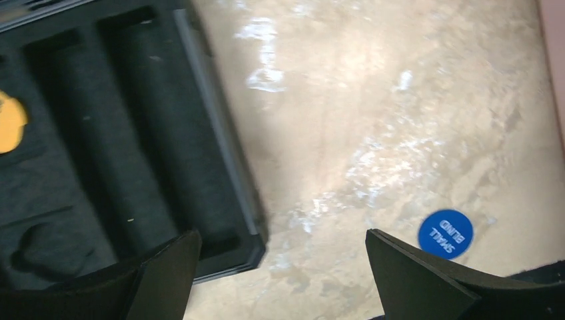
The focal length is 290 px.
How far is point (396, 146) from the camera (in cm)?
24.7
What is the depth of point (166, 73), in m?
0.208
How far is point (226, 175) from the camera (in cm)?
20.4
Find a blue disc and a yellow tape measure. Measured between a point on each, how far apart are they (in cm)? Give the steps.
Blue disc: pixel (446, 228), depth ≈ 25.9 cm
Yellow tape measure: pixel (12, 113), depth ≈ 21.1 cm
Offset across the image ≈ 35.8 cm
Depth offset = 25.9 - 21.1 = 4.8 cm
Distance = √(offset across the image² + depth offset²) = √(35.8² + 4.8²) = 36.1 cm
